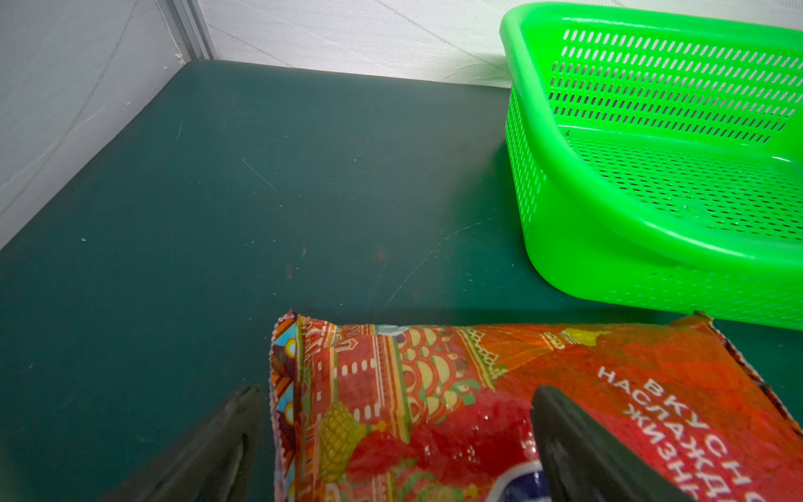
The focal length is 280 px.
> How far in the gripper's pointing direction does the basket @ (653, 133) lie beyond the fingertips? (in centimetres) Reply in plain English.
Counting only the direction the gripper points, the basket is ahead of the jaw tips by 25.2 cm.
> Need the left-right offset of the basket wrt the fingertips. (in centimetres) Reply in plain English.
The lateral move that lines the hand up with the basket is 27.1 cm to the right.
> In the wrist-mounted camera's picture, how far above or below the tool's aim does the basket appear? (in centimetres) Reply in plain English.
In the wrist view, the vertical jog that puts the tool tip in line with the basket is 5.3 cm up.
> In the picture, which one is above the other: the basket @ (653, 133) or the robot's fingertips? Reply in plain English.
In the picture, the basket @ (653, 133) is above the robot's fingertips.
